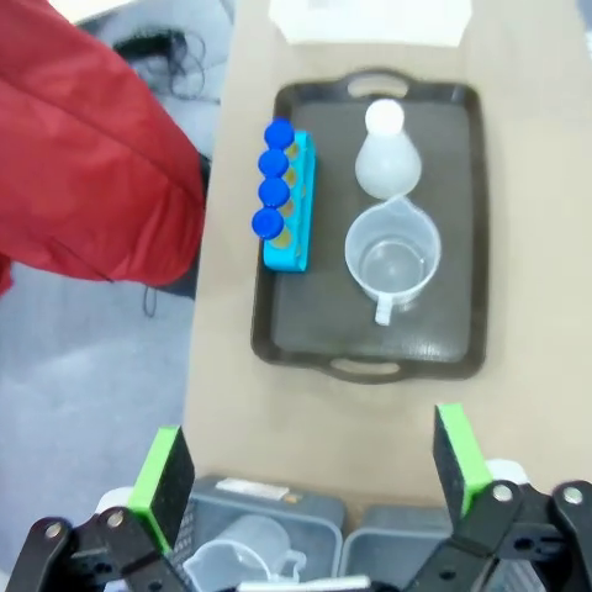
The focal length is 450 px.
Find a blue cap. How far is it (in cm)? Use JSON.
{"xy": [268, 221], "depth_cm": 47.7}
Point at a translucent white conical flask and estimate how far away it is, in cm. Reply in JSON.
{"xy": [387, 167], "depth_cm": 48.9}
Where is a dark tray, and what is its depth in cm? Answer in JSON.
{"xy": [313, 315], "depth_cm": 56.6}
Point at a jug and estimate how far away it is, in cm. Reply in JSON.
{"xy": [394, 243], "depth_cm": 54.7}
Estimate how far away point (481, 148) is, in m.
0.504
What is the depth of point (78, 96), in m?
0.506
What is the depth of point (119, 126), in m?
0.573
